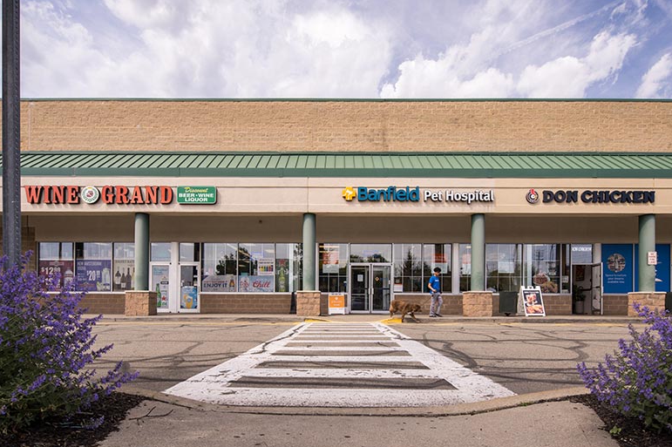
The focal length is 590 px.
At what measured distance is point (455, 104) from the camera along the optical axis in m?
26.7

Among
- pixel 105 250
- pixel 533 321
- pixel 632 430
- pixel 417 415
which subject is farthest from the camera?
pixel 105 250

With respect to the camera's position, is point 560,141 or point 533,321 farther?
point 560,141

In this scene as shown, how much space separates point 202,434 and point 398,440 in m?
1.80

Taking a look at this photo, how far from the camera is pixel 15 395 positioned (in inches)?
180

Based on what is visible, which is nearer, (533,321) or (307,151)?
(533,321)

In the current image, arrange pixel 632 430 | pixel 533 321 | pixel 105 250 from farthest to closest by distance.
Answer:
pixel 105 250 > pixel 533 321 > pixel 632 430

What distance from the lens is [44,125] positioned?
26.9 meters

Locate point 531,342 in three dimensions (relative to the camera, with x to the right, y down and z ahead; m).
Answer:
(4.63, 2.81, 13.96)

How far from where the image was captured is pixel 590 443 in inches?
203

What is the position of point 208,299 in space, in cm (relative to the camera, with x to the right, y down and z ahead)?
(-533, 317, 2467)

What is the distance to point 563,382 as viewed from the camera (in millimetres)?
8353

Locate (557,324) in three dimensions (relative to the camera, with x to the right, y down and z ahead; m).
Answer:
(7.69, 3.51, 20.42)

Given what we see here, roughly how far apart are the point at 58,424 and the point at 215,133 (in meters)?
22.5

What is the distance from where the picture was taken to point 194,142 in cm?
2678

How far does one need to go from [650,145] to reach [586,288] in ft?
24.5

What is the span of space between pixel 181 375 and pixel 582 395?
558 cm

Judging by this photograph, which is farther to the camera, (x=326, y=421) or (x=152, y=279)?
(x=152, y=279)

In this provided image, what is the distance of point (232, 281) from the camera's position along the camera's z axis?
24.9 meters

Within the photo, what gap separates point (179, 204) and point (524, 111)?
15778mm

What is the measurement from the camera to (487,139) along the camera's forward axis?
87.1 ft

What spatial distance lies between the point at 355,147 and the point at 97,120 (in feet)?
38.9

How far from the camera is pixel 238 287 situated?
81.4 feet
